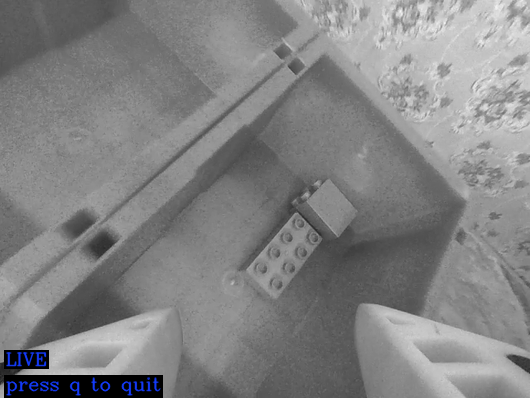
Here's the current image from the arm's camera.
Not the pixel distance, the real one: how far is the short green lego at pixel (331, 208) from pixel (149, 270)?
14.2 centimeters
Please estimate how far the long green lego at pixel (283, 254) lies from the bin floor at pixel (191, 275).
6.9 centimeters
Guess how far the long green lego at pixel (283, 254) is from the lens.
24.2 centimeters
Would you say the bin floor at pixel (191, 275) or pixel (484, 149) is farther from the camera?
pixel (484, 149)
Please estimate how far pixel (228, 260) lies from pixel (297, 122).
11.8 centimeters
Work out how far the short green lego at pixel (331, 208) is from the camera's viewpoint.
25.5 centimeters
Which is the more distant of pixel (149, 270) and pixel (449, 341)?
pixel (149, 270)
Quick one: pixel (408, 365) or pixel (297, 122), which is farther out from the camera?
pixel (297, 122)
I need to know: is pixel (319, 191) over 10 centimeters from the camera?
yes
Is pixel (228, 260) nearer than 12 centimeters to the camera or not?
no
